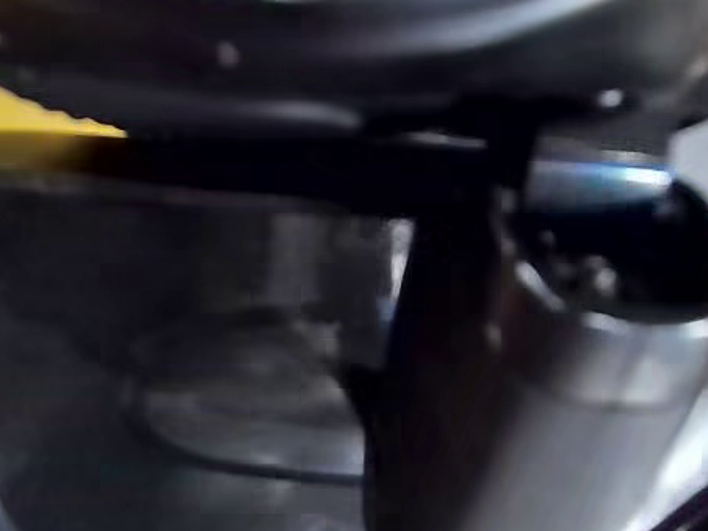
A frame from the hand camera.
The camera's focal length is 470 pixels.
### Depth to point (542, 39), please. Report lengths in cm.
It's roughly 4.9 cm from the lens.

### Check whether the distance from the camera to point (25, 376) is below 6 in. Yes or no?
yes

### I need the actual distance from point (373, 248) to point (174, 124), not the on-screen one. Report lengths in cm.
Best guess: 4.5 cm.

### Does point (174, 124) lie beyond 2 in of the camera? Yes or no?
yes

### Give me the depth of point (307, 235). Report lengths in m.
It's about 0.096 m away.

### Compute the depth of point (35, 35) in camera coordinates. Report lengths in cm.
I'd estimate 5.8 cm.

